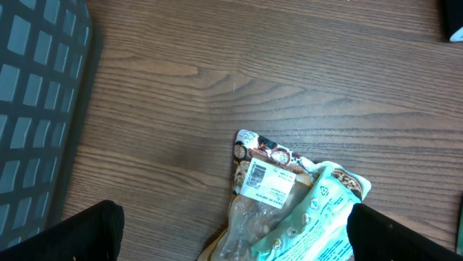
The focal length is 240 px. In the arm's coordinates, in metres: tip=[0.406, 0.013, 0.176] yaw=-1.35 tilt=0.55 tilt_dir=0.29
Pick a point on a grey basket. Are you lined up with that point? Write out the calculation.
Grey basket: pixel (45, 25)
Going straight down, the gripper lands at: (237, 177)
Offset right in the picture ≈ -0.156 m
Offset up in the picture ≈ 0.125 m
Picture right, in the arm's axes = (cos(yaw), sin(yaw)) = (cos(-1.35), sin(-1.35)) = (0.219, -0.976)
Picture up, in the arm's axes = (-sin(yaw), cos(yaw)) = (0.976, 0.219)
Move = offset right × picture right + offset up × picture up = -0.156 × (0.219, -0.976) + 0.125 × (0.976, 0.219) = (0.088, 0.180) m
New position = tip + move = (0.406, 0.013) + (0.088, 0.180) = (0.494, 0.193) m
Length of the move = √(0.088² + 0.180²) = 0.200 m
Lined up (within 0.02 m)? 0.200 ≥ 0.02, so no
